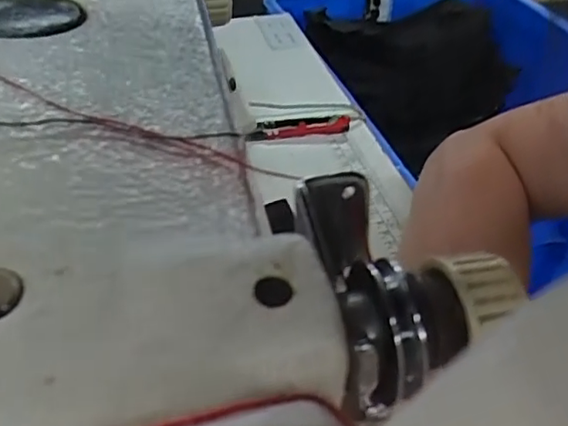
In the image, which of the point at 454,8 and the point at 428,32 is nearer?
the point at 428,32

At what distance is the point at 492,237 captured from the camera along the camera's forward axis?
33.5 centimetres

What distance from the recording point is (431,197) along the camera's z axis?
36.2 centimetres

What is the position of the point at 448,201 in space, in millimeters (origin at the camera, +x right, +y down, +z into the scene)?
(95, -6, 353)

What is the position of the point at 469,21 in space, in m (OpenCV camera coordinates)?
(0.263, -0.271, 0.866)

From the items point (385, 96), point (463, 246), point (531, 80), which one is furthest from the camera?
point (531, 80)

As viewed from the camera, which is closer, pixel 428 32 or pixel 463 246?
pixel 463 246

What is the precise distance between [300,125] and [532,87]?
557 millimetres

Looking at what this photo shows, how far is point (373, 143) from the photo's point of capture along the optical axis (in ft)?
1.59

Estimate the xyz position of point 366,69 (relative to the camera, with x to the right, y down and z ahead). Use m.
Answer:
(0.105, -0.185, 0.783)

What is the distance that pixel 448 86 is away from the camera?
85.8 centimetres

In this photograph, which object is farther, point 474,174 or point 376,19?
point 376,19

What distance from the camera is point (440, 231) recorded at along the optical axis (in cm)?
34.8

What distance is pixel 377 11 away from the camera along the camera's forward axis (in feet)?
3.09

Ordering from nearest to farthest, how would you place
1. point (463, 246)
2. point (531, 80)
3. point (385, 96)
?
1. point (463, 246)
2. point (385, 96)
3. point (531, 80)

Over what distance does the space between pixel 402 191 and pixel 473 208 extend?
0.310ft

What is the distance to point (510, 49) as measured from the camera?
34.85 inches

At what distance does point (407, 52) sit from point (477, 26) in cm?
13.1

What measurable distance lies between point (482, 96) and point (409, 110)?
0.417 ft

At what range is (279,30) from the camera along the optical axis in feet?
2.10

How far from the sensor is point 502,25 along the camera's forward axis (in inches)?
34.64

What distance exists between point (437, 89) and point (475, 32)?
101mm

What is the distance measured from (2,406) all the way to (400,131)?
2.622 feet
